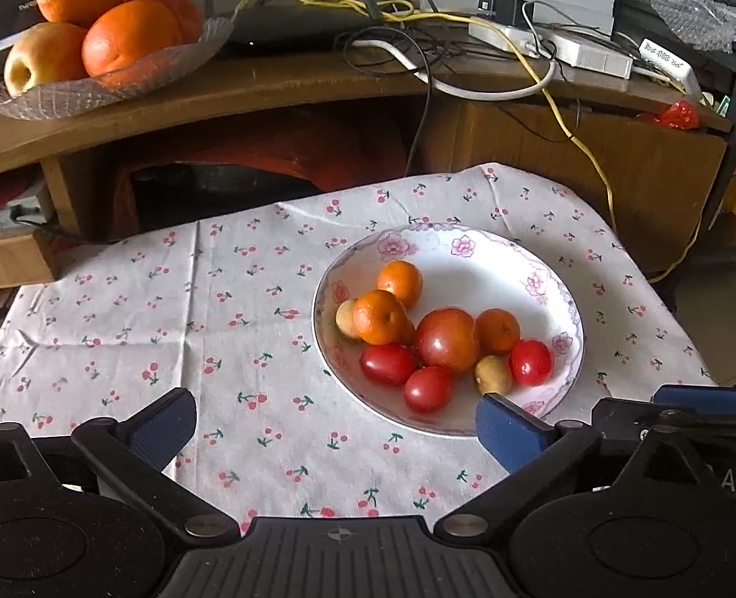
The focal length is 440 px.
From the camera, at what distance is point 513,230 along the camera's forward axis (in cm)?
38.9

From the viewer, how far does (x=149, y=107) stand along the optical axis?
29.0 cm

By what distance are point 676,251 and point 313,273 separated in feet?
1.858

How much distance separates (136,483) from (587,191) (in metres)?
0.514

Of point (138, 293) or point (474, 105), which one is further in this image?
point (474, 105)

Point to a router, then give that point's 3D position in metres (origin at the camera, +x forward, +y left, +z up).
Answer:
[305, 27], at (0.401, 0.062, 0.291)

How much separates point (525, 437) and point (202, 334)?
0.827 ft

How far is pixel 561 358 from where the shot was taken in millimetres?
265

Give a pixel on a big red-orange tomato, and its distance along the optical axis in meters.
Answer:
(447, 338), 0.252 meters

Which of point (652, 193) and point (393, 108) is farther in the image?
point (393, 108)

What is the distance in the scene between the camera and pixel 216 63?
365 mm

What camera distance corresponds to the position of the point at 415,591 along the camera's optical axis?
0.047m

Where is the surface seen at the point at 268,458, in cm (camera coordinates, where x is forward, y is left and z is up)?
(23.9, 5.7, -9.3)

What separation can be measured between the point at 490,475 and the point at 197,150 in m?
0.397

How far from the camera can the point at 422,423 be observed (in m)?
0.231

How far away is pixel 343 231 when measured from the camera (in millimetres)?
386

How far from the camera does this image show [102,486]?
0.234ft

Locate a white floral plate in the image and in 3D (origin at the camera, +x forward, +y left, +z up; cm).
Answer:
(545, 275), at (30.6, -13.2, 1.7)

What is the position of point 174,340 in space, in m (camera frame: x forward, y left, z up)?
(0.295, 0.140, -0.030)

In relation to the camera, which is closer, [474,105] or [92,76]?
[92,76]
